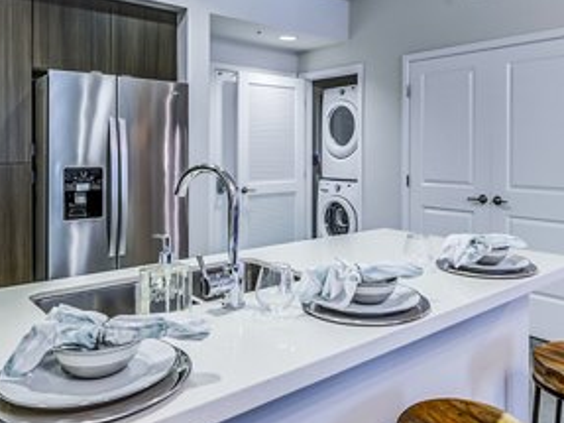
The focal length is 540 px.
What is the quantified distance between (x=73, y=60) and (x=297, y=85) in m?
2.29

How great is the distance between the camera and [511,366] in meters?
1.96

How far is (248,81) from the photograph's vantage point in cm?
498

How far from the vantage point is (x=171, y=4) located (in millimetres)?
3759

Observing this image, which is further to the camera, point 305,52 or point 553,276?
point 305,52

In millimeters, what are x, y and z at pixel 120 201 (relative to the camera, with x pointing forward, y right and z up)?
(3417, -930, 74)

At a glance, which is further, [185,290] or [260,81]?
[260,81]

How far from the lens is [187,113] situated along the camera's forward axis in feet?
12.2

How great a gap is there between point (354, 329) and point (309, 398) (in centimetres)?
22

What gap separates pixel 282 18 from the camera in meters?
4.30

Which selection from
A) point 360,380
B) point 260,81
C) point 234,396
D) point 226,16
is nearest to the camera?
point 234,396

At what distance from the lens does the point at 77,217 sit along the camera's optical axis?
3344 millimetres

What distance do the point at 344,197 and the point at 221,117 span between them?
1.35 meters

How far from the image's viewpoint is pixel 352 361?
1.21 m

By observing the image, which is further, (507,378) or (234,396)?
(507,378)

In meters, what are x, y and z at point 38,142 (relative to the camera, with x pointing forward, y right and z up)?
(3.39, -1.38, 0.42)

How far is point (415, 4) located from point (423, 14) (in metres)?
0.13

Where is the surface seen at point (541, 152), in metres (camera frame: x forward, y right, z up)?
(3.32, 1.72, 0.39)

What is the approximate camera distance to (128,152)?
3454 mm

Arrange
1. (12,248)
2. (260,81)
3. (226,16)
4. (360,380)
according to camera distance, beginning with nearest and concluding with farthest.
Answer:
1. (360,380)
2. (12,248)
3. (226,16)
4. (260,81)

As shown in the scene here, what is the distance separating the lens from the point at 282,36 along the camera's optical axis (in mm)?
4624

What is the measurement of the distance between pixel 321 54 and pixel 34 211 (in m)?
2.85

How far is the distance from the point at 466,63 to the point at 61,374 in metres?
3.46
